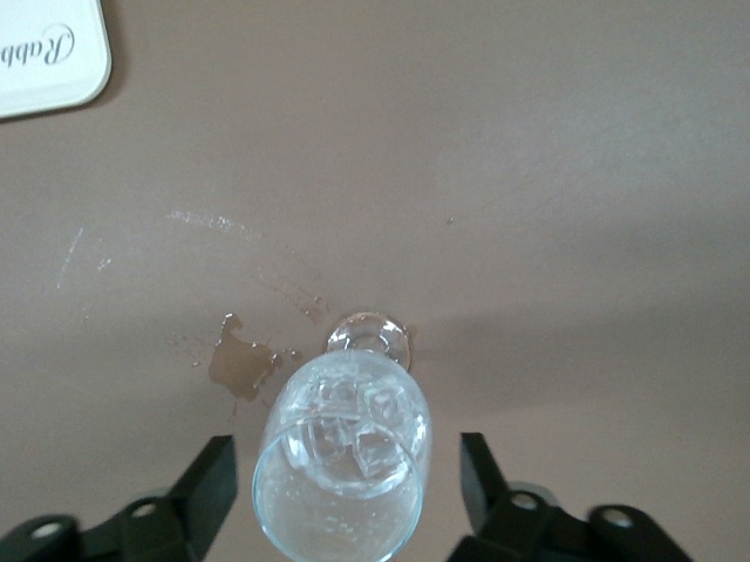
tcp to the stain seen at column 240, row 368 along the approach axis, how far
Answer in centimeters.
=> Approximately 20.0 centimeters
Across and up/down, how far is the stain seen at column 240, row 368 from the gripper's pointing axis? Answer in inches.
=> Left by 3.8 inches, down by 1.3 inches
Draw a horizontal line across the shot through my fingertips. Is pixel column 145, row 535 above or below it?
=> Below
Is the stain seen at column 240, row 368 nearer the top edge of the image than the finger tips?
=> Yes
